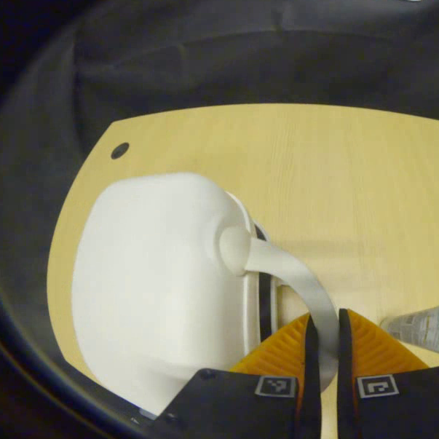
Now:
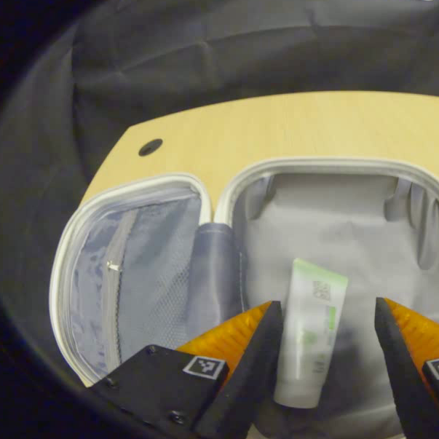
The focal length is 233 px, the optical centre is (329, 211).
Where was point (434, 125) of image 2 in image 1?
[368, 152]
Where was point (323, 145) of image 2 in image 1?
[233, 172]
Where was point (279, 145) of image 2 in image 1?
[199, 169]
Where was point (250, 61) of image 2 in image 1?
[219, 65]
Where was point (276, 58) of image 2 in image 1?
[244, 63]
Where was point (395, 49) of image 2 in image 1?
[369, 58]
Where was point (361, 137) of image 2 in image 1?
[273, 165]
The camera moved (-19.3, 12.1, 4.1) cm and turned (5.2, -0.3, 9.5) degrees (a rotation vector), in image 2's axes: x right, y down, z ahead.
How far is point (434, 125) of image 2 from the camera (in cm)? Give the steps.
Match in image 1: (368, 152)
Lens distortion: too large to triangulate
Estimated depth ≈ 51.0 cm
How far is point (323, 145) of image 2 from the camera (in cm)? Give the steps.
Match in image 1: (233, 172)
Lens distortion: too large to triangulate
Estimated depth ≈ 41.0 cm
